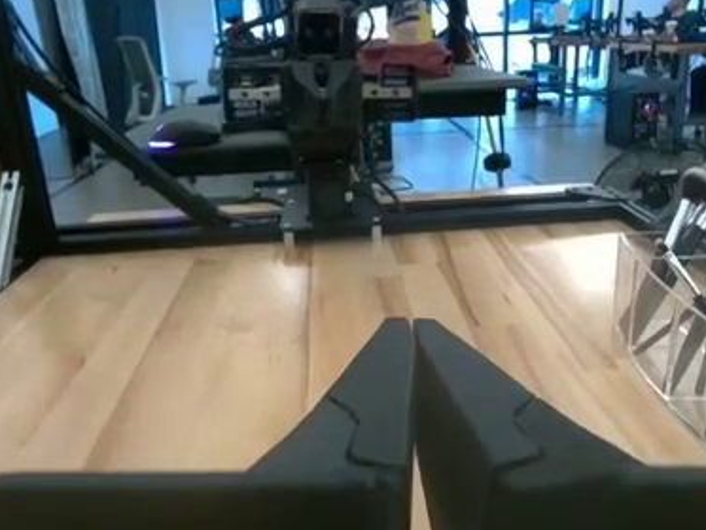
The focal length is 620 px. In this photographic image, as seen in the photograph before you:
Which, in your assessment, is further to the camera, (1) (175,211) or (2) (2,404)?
(1) (175,211)

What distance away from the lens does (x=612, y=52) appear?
4381 millimetres

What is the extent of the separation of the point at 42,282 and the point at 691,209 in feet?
2.091

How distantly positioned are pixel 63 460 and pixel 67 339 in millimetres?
177

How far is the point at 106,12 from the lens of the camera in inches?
177.35

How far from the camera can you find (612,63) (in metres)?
4.362

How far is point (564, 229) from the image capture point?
0.747 metres

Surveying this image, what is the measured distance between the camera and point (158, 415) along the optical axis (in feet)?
1.427

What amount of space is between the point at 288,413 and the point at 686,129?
14.682 ft

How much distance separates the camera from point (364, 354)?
0.088 m

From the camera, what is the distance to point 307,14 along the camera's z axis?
22.79 inches

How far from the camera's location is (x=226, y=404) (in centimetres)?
44.3

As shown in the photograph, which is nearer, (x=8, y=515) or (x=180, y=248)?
(x=8, y=515)

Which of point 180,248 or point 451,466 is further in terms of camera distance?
point 180,248

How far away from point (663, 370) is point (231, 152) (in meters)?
0.793

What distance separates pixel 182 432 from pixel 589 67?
197.63 inches

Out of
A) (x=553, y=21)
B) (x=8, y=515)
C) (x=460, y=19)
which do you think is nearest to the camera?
(x=8, y=515)

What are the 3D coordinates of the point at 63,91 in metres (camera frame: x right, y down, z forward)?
(-0.332, -0.199, 0.694)

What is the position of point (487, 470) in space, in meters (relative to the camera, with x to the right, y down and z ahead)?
(0.014, 0.022, 0.066)

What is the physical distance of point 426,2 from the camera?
4.251ft

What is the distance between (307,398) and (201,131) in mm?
737

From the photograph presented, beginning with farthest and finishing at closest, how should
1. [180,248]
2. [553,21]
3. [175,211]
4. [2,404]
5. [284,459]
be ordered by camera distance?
1. [553,21]
2. [175,211]
3. [180,248]
4. [2,404]
5. [284,459]

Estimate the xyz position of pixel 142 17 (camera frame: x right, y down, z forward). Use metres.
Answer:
(-1.629, -1.914, 4.672)
